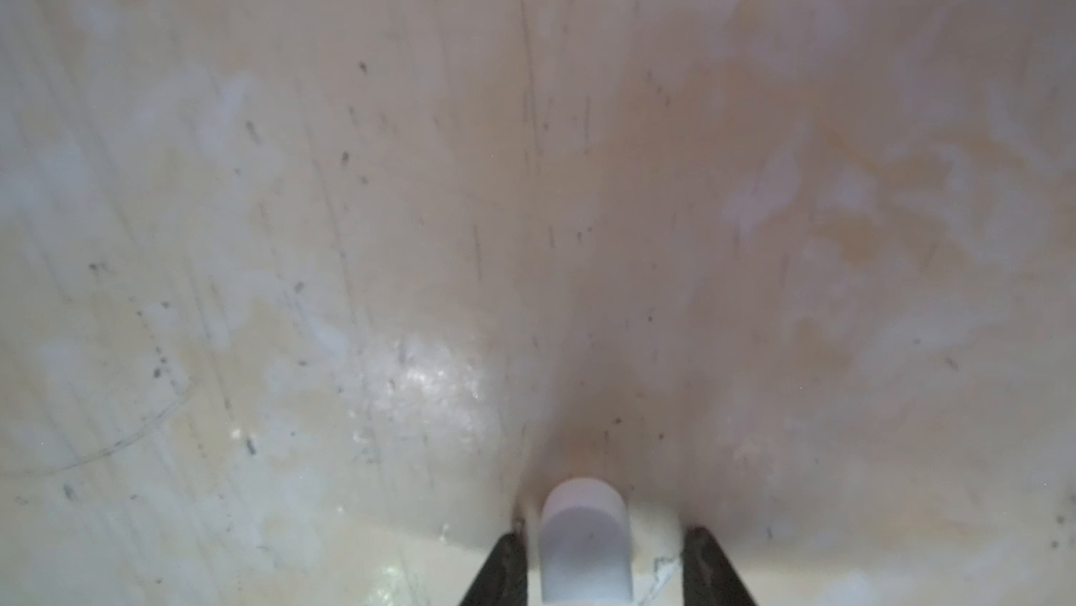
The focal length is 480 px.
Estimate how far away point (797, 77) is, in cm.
6.9
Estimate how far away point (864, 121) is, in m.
0.071
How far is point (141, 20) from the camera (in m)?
0.069
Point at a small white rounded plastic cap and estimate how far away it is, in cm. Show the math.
Location: (587, 551)
Edge pixels: (537, 542), (631, 540)
Apparent size = sqrt((631 - 537)^2 + (542 - 540)^2) = 94 px
True size: about 1.7 cm
Distance from the camera = focal length * true size / apparent size = 480 * 1.7 / 94 = 8.7 cm
